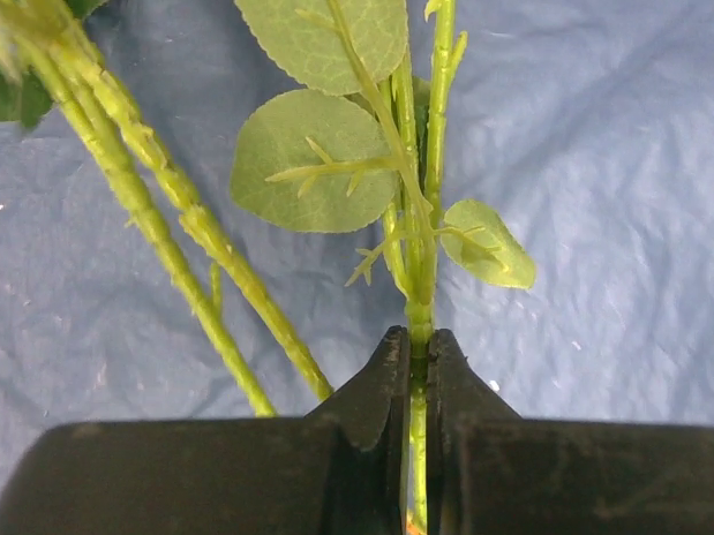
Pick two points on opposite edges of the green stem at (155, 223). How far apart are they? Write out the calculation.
Actual size ≈ 11.2 cm
Edges: (47, 55), (274, 408)
Size in the image = √((274 - 47)² + (408 - 55)²) = 420 px
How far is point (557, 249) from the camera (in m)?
0.16
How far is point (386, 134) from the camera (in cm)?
10.8
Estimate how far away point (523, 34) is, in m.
0.14
